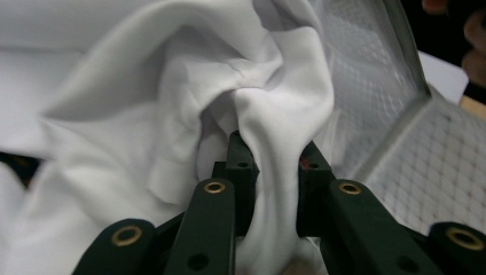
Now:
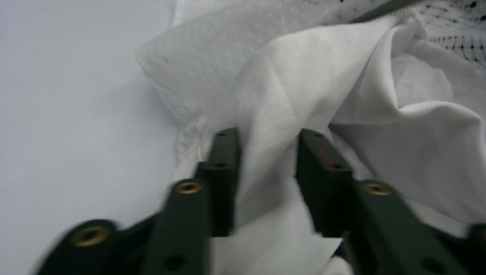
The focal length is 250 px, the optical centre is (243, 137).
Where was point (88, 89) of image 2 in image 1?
out of view
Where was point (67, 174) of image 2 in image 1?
out of view
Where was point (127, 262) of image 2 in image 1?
on the gripper
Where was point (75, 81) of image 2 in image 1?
out of view
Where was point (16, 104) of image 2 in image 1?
out of view
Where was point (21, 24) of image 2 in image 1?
out of view
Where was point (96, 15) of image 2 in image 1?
out of view
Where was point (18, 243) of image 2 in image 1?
out of view
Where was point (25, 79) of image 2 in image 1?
out of view
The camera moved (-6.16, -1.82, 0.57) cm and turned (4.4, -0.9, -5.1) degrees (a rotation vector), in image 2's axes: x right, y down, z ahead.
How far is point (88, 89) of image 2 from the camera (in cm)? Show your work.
Match in image 1: out of view, so can't triangulate
Estimated depth ≈ 18.0 cm
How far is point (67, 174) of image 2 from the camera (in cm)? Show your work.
Match in image 1: out of view, so can't triangulate
Estimated depth ≈ 13.1 cm
